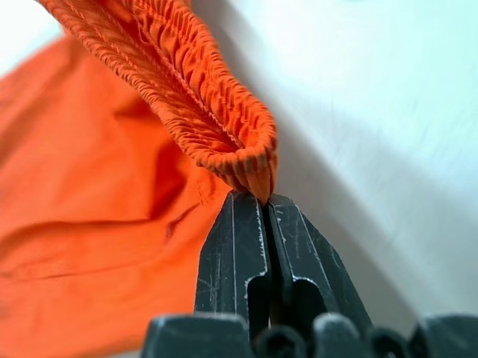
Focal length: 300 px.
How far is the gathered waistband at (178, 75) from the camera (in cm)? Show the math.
Real size ≈ 3.3 cm
Edges: (148, 104), (214, 41)
Apparent size = √((214 - 148)² + (104 - 41)²) = 91 px
Distance = focal length · real size / apparent size = 300 · 3.3 / 91 = 10.9 cm
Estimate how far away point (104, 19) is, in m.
0.137
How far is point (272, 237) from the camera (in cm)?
6.9
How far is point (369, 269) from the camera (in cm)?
10.7
